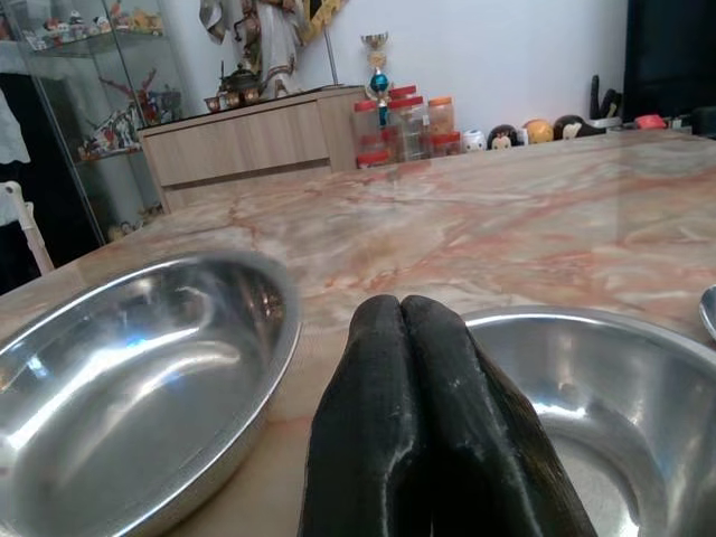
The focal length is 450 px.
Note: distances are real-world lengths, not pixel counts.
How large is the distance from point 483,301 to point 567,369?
0.126 meters

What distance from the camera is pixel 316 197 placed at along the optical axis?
72.6cm

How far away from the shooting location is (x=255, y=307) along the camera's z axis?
244mm

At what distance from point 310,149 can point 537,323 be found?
3.556 ft

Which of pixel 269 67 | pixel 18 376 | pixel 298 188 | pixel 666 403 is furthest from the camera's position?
pixel 269 67

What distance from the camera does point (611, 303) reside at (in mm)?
275

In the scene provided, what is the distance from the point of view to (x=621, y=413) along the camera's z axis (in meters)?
0.163

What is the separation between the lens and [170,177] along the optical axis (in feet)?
4.323

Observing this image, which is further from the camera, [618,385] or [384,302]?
[618,385]

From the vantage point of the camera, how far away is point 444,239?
1.427 ft

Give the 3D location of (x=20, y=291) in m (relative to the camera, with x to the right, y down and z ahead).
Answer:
(-0.396, 0.035, 0.535)

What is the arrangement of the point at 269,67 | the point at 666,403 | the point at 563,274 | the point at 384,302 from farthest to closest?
the point at 269,67
the point at 563,274
the point at 666,403
the point at 384,302

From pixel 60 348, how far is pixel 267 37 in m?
1.382

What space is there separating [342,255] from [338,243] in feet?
0.133

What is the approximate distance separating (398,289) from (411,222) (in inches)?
7.10

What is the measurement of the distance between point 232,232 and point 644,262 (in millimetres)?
480

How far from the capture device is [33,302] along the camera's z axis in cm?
48.2

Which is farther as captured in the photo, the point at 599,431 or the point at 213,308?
the point at 213,308

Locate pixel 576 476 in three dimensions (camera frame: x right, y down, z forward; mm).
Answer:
(75, 73, 155)

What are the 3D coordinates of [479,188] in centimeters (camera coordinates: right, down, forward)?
(16.1, -9.7, 60.0)

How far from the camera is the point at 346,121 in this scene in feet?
4.400

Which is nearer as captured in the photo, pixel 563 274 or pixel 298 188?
pixel 563 274

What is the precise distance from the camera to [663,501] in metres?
0.140
